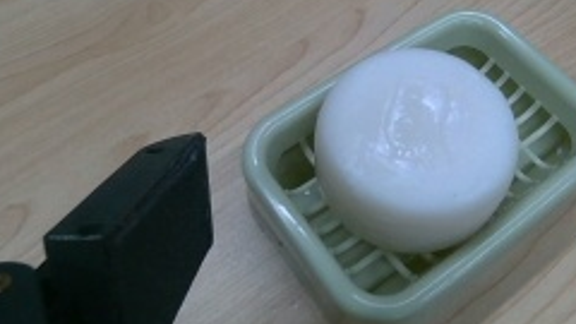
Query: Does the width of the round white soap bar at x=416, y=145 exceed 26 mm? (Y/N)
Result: Y.
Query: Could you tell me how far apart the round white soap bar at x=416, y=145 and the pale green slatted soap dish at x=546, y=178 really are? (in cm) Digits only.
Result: 5.4
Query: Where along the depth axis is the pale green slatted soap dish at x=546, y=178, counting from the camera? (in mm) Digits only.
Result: 180
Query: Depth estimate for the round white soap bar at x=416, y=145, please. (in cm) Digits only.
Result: 15.7
